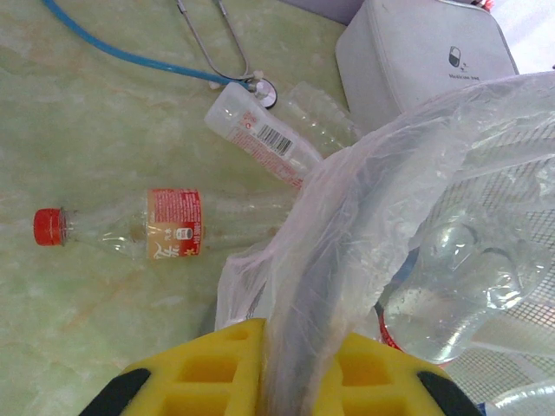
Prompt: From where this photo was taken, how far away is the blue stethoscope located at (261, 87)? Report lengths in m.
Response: Close to 0.423 meters.

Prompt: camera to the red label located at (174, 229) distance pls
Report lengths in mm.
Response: Roughly 287 millimeters from the viewpoint.

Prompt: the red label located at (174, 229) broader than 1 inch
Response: yes

